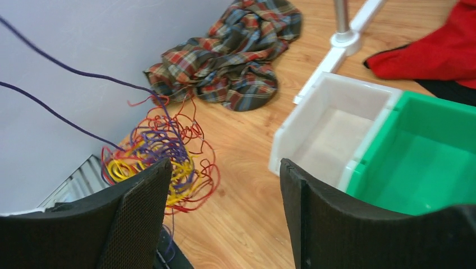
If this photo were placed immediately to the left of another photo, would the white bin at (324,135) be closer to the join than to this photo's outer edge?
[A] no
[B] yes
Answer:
[B] yes
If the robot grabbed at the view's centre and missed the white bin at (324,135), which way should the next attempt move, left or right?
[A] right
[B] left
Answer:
[A] right
